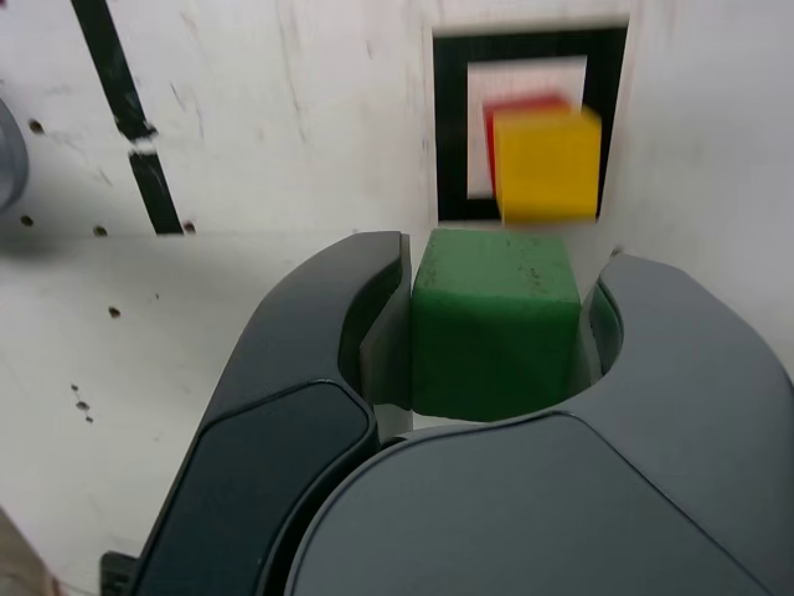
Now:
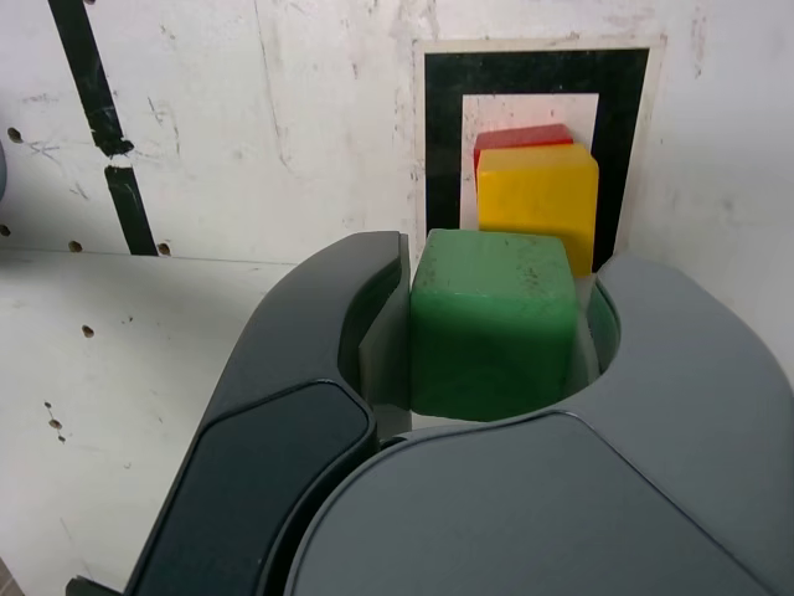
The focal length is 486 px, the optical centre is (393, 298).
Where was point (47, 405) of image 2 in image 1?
[74, 388]
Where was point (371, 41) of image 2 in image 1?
[383, 22]
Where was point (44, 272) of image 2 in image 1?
[68, 258]
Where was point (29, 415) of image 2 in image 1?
[55, 398]
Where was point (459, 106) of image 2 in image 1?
[464, 79]
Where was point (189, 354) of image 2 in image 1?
[214, 326]
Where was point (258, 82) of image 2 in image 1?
[278, 64]
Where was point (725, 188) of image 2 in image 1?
[695, 140]
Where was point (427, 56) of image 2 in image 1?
[435, 36]
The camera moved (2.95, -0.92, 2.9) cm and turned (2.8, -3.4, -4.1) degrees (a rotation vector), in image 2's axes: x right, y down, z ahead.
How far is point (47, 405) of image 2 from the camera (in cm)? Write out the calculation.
In image 1: (74, 388)
Lens distortion: small
With the camera's turn undone = (74, 388) rotated by (-2.8, 3.4, 4.1) degrees = (105, 388)
Disparity in x = 105 - 47 = 58 px
Pixels from centre = 105 - 393 = -288 px
Depth = (focal length * move right - pixels from centre * move ahead) / disparity = (486 * 2.95 - (-288) * 2.9) / 58 = (1433.7 - (-835.2)) / 58 = 2268.9 / 58 = 39.1 cm
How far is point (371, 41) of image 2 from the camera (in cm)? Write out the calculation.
In image 1: (383, 22)
Lens distortion: small
With the camera's turn undone = (383, 22) rotated by (-2.8, 3.4, 4.1) degrees = (430, 53)
Disparity in x = 430 - 371 = 59 px
Pixels from centre = 430 - 393 = 37 px
Depth = (focal length * move right - pixels from centre * move ahead) / disparity = (486 * 2.95 - 37 * 2.9) / 59 = (1433.7 - 107.3) / 59 = 1326.4 / 59 = 22.5 cm
